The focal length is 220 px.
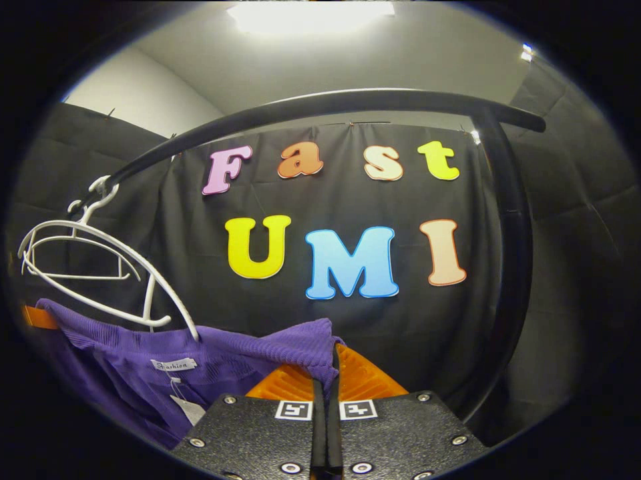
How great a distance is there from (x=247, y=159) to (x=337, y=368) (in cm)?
122.0

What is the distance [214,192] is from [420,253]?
3.577 feet

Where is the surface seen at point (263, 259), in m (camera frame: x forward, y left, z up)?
(0.948, 0.261, -0.098)

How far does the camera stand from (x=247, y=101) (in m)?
1.89

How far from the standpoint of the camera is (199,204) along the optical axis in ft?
3.42

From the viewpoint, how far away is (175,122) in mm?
1245

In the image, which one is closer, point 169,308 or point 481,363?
point 481,363

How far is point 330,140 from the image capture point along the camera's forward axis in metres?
1.02

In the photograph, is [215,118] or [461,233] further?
[215,118]

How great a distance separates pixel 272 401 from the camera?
0.210ft

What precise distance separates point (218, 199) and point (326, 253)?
2.194ft

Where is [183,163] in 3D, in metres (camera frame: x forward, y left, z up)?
(1.129, 0.910, 0.587)

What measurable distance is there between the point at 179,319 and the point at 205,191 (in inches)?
31.11

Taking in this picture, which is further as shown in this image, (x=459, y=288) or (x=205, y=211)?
(x=205, y=211)

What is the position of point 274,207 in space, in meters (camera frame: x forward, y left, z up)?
(0.991, 0.218, 0.175)

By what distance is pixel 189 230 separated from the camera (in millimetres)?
1002

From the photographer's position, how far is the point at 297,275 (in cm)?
89.1

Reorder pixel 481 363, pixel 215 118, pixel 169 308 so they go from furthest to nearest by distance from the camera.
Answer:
pixel 215 118 > pixel 169 308 > pixel 481 363

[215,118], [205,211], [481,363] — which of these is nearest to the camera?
[481,363]

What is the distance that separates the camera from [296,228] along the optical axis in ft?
3.11

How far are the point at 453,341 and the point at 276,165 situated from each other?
4.283ft

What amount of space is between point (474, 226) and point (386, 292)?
55.8 centimetres

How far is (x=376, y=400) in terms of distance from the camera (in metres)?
0.06
